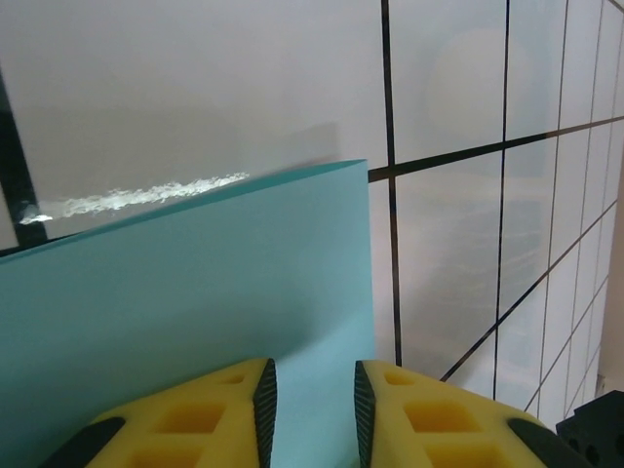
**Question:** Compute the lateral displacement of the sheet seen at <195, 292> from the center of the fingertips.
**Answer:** Probably 0.024 metres left.

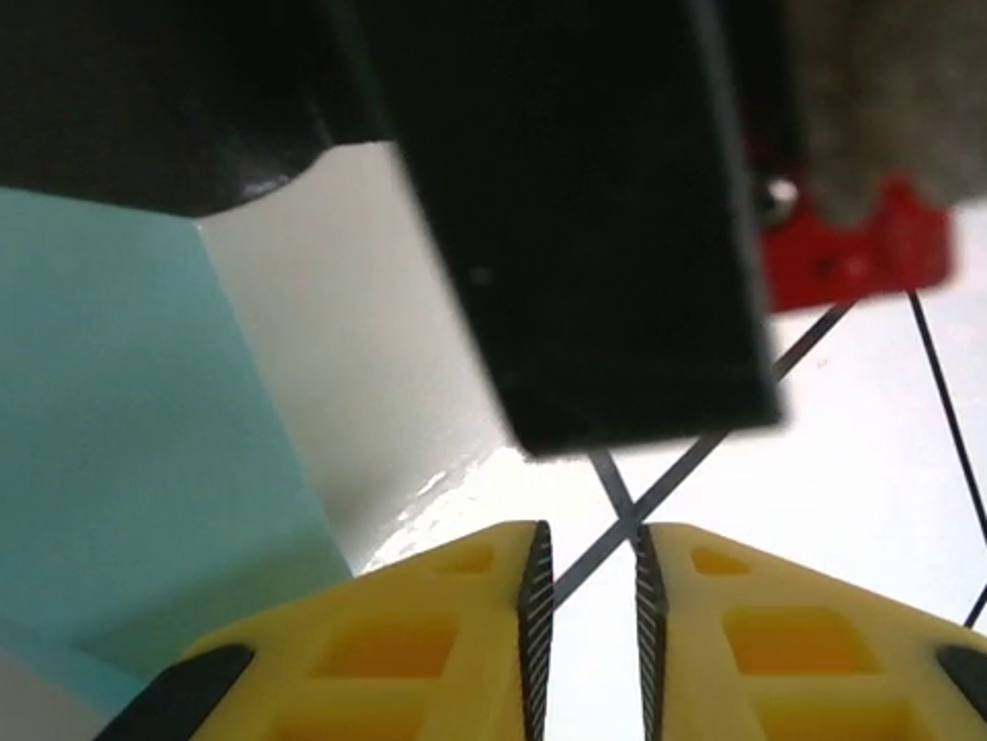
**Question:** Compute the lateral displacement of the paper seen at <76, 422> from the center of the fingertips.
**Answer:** Probably 0.057 metres left.

